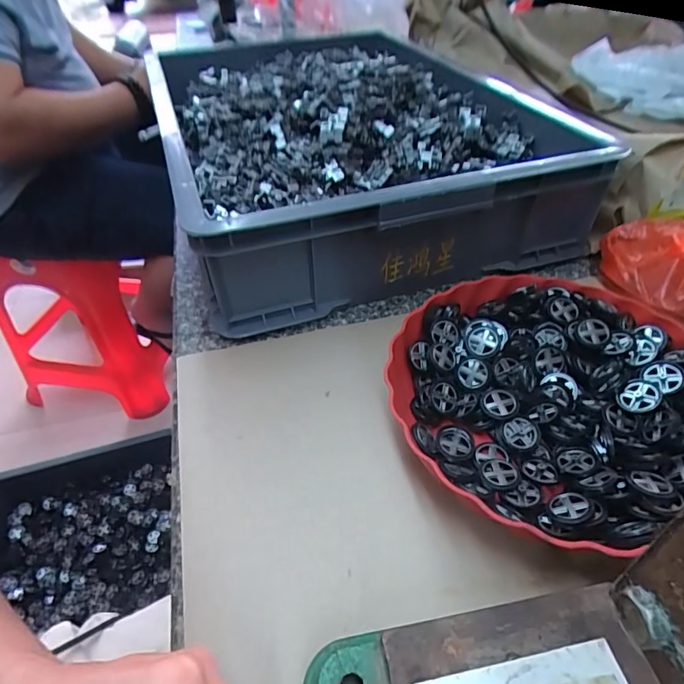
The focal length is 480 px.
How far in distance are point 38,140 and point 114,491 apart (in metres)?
0.708

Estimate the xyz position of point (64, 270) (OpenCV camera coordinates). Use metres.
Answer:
(-0.584, -0.149, 1.019)

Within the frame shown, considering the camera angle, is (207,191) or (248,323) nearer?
(248,323)

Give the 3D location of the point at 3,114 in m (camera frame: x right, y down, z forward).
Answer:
(-0.523, -0.351, 0.749)

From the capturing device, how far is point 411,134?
1.937ft

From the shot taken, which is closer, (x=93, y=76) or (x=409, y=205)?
(x=409, y=205)

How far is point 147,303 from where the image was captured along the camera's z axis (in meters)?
1.184

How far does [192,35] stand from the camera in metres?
1.535

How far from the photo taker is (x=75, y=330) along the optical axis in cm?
152.4

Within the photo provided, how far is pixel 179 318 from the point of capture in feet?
1.590

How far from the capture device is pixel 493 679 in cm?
21.7

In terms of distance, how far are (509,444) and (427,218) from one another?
0.668 feet

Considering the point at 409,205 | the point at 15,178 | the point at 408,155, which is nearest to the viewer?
the point at 409,205

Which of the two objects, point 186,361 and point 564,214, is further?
point 564,214

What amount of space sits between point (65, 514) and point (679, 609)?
1.197 metres

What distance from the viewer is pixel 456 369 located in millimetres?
394

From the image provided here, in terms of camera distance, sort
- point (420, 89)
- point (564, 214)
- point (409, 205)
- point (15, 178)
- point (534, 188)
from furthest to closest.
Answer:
point (15, 178) > point (420, 89) > point (564, 214) > point (534, 188) > point (409, 205)

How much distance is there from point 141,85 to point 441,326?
718mm

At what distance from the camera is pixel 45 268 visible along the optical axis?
1017 millimetres

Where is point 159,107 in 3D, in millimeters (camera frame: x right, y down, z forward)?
(-213, -274, 567)

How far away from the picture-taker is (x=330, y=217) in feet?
1.263

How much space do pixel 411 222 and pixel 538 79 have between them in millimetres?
455
